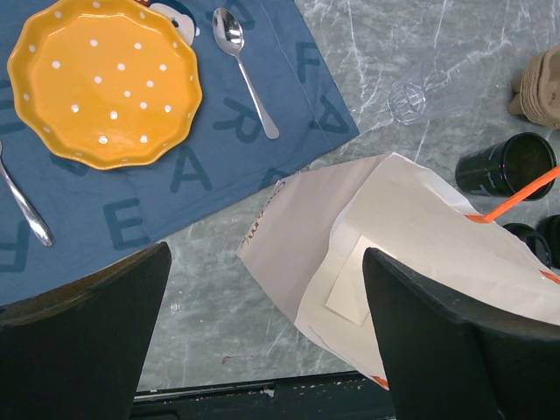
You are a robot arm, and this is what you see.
Does a leftward nudge carry the dark cup @ (496, 171) toward the centre or away from the centre of the image? toward the centre
For an observer opposite the camera and looking at it, does the spoon @ (228, 32) appear to the right of the dark cup @ (496, 171)? yes
After flipping this image so left swaps with right, is the orange dotted plate @ (103, 73) on the left or right? right
